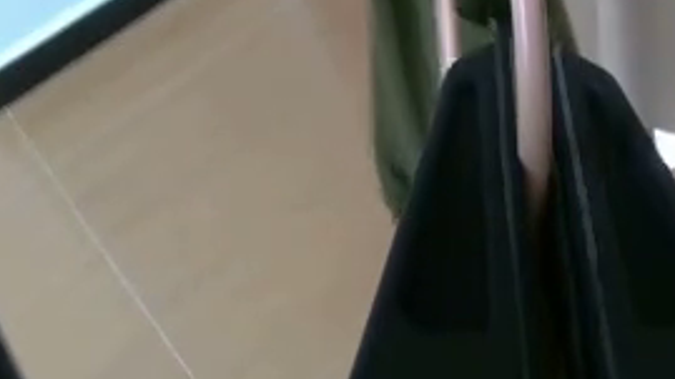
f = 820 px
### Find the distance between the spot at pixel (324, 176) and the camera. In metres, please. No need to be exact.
1.46 m.

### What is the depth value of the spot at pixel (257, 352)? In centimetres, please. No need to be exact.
131 cm.

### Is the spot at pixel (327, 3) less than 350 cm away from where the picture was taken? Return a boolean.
True

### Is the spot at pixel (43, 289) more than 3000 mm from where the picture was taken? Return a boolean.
False

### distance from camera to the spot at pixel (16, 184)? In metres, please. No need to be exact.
1.75 m.

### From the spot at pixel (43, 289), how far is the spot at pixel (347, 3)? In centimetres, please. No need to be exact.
79 cm.

